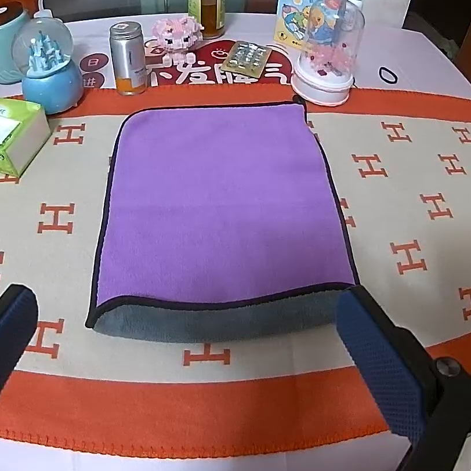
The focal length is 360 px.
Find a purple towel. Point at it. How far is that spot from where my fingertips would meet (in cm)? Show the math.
Where the fingertips would meet: at (182, 280), depth ≈ 13.1 cm
Purple towel: at (219, 200), depth ≈ 43.0 cm
Forward = object depth − fingertip depth = 43.0 − 13.1 = 29.9 cm
Right of the fingertips ≈ 4.4 cm
Down from the fingertips ≈ -1.9 cm
Total distance = √(forward² + right² + down²) = √(29.9² + 4.4² + (-1.9)²) = 30.3 cm
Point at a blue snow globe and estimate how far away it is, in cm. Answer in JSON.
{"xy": [48, 66], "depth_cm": 49.3}
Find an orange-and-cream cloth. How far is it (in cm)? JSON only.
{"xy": [445, 200], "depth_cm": 42.6}
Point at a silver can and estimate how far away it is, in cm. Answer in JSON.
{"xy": [130, 59], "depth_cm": 51.7}
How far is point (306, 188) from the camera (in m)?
0.439
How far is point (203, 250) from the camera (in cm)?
39.1
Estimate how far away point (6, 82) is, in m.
0.600
